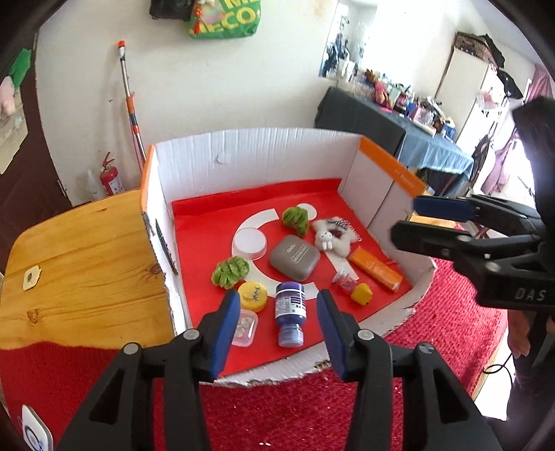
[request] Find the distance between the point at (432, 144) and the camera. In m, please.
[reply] From the lens, the point at (432, 144) is about 0.817 meters away.
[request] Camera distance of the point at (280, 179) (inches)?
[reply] In this image, the depth of the point at (280, 179) is roughly 11.2 inches.
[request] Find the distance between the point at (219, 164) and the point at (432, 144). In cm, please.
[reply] The straight-line distance between the point at (219, 164) and the point at (432, 144) is 113.9 centimeters.
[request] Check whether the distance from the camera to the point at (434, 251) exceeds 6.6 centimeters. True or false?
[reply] true
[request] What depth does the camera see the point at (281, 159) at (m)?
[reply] The range from the camera to the point at (281, 159) is 0.260 meters.
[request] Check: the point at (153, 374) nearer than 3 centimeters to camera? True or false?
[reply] false
